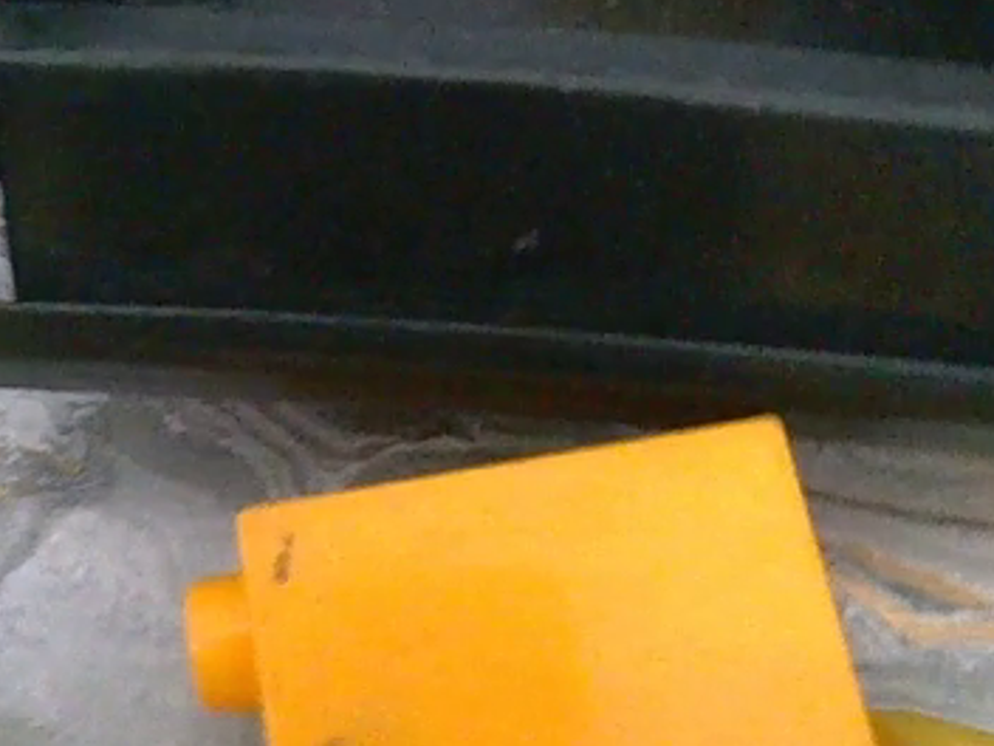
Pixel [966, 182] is 4.2 cm above the table.
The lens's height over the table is 10.5 cm.
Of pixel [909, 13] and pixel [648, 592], pixel [648, 592] is higher.
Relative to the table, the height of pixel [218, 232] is 3.6 cm.
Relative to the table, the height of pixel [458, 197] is 3.9 cm.
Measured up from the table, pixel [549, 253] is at 3.6 cm.
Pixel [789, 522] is 3.2 cm above the table.
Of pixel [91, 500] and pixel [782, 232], pixel [91, 500] is lower.
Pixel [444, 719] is 3.1 cm above the table.
